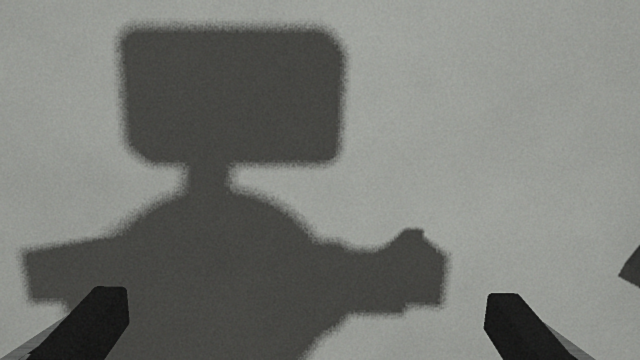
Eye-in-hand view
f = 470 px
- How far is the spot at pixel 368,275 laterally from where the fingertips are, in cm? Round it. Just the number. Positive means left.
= -2
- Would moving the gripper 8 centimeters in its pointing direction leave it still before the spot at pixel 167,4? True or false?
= false
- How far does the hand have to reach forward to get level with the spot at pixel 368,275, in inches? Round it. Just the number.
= 2
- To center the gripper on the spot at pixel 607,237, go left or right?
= right
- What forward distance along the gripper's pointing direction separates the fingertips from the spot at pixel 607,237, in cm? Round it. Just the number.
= 6
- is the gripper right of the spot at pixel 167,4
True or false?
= true
